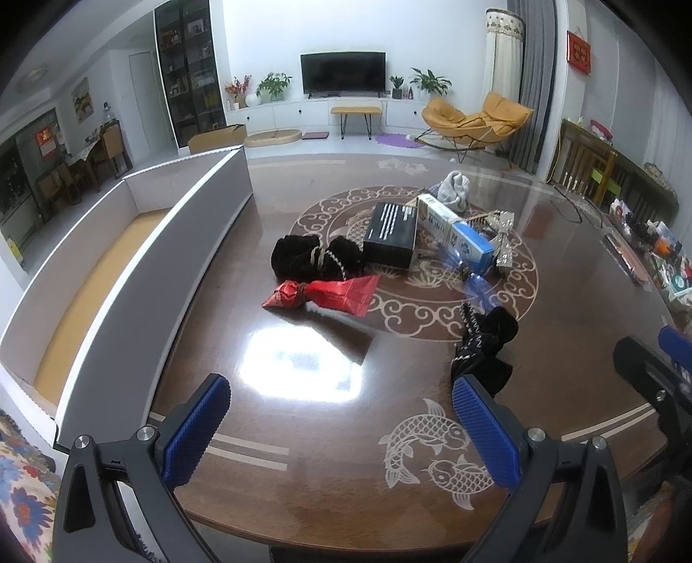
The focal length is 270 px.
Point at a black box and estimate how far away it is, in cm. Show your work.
Location: (390, 235)
Edges: (367, 230), (414, 238)
Apparent size = √((414 − 367)² + (238 − 230)²) = 48 px
Real size ≈ 6.1 cm
Depth = focal length × real size ÷ apparent size = 270 × 6.1 ÷ 48 = 34.3 cm
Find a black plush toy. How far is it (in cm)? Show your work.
Location: (299, 259)
Edges: (270, 258), (361, 257)
Apparent size = √((361 − 270)² + (258 − 257)²) = 91 px
Real size ≈ 11.3 cm
Depth = focal length × real size ÷ apparent size = 270 × 11.3 ÷ 91 = 33.5 cm
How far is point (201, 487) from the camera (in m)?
0.168
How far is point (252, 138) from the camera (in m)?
2.575
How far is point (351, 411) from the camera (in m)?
0.220
